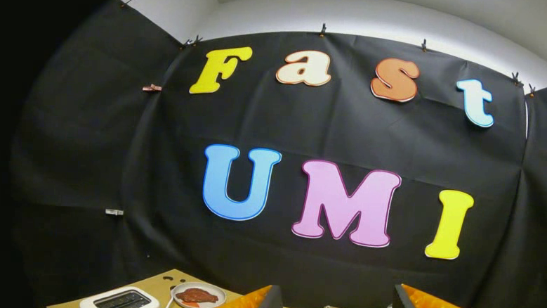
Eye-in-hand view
(1) In this picture, how far from the camera is point (469, 280)? Reply in plain English.
Solution: Around 49.8 centimetres.
(2) Could you work out the distance between point (488, 115) and point (469, 280)? Reply in plain English.
Solution: The distance is about 82.0 centimetres.
(3) So how far away from us is point (364, 181) in this picture? Reply in plain English.
Solution: 72.5 centimetres, roughly.
(4) How far from point (367, 280) is point (174, 274)? Reply in plain English.
Solution: About 78.7 centimetres apart.
(5) Guess how far point (367, 280) is from the lens. Reply in plain English.
Solution: Point (367, 280) sits about 63.1 centimetres away.
